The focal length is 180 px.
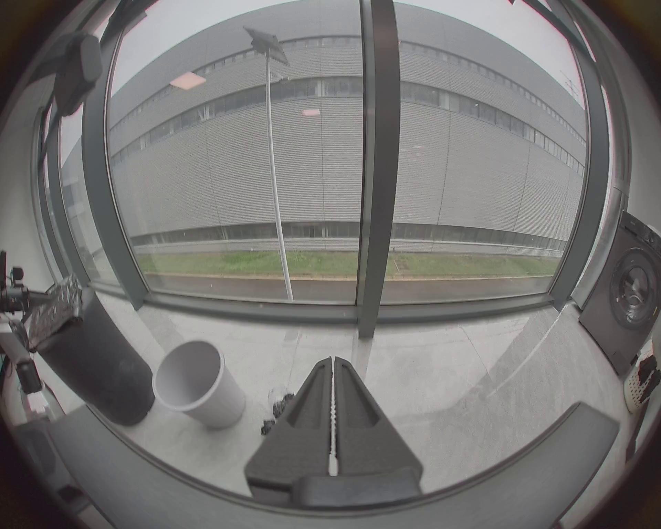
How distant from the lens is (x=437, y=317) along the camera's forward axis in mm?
738

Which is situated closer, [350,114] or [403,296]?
[350,114]

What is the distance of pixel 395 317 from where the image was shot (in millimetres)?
758

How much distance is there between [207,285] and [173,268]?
233 millimetres

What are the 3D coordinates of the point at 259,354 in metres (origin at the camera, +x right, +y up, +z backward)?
(-0.288, -0.362, -0.650)

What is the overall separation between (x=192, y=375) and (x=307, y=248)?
64.0 cm

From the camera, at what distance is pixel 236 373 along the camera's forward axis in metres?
0.571

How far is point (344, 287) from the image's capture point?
31.61 inches

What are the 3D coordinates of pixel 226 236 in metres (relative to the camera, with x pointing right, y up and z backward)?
(-0.450, 0.128, -0.698)

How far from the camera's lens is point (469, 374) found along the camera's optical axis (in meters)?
0.521

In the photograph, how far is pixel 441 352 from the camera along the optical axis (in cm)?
62.1

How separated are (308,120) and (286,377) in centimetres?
91.1

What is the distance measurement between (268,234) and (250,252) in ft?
0.418

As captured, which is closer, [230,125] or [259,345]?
[230,125]

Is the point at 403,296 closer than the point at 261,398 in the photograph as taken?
No

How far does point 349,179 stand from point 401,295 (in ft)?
1.896

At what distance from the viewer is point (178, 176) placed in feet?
1.847

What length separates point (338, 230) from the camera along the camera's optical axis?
2.240 feet

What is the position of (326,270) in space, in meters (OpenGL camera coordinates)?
(-0.017, -0.023, -0.769)

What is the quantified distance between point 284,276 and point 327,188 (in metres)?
0.424

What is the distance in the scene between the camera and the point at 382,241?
1.715 ft
